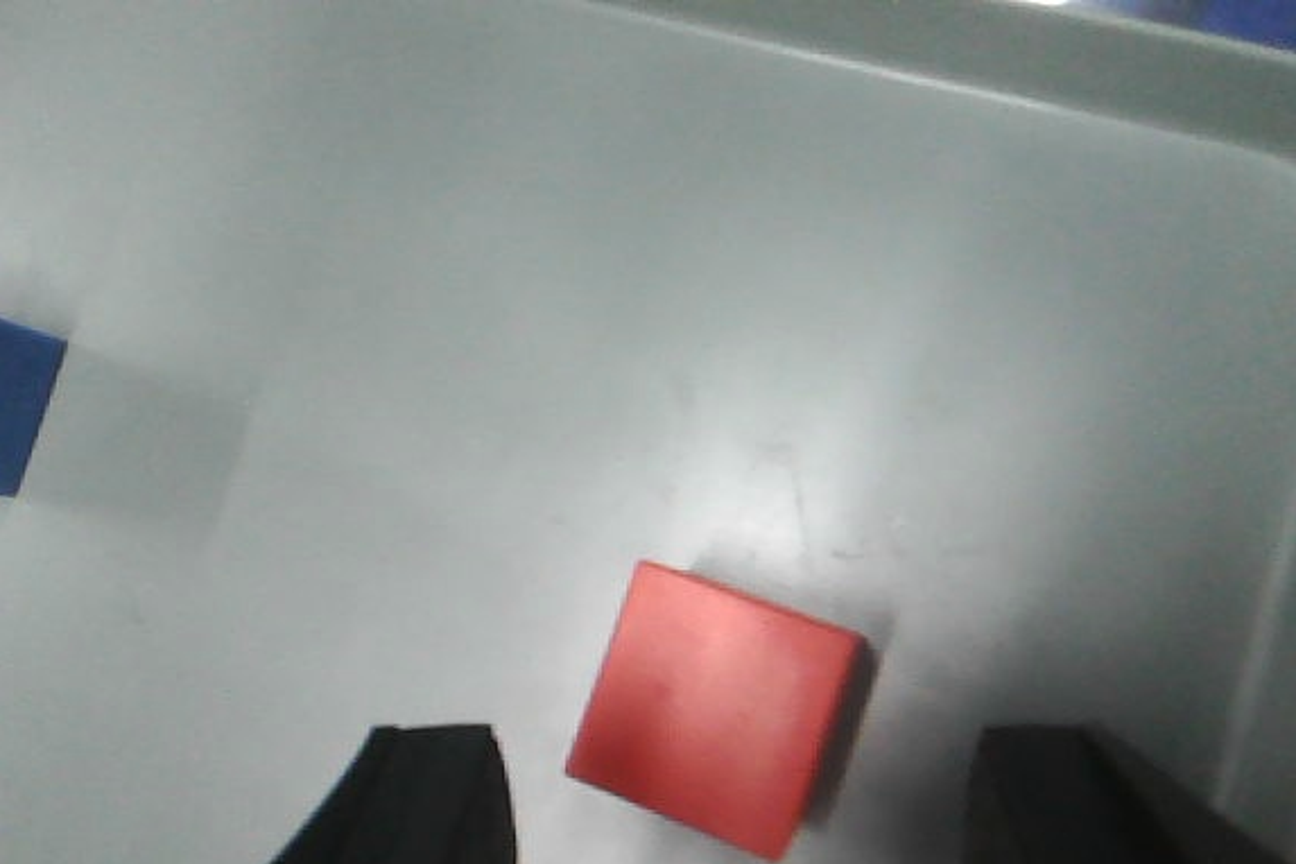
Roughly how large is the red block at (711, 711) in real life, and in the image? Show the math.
Physical size: about 3.4 cm
Edge pixels: (674, 818), (752, 598)
Size in the image = sqrt((752 - 674)^2 + (818 - 598)^2) = 233 px
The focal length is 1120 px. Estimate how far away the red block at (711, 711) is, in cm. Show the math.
Distance from the camera = focal length * physical size / size in the image = 1120 * 3.4 / 233 = 16.3 cm
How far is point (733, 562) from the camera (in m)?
0.21
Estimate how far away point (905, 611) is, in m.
0.20
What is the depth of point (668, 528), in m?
0.21
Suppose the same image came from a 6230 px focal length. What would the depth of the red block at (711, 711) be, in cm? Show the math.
Distance from the camera = focal length * physical size / size in the image = 6230 * 3.4 / 233 = 90.9 cm
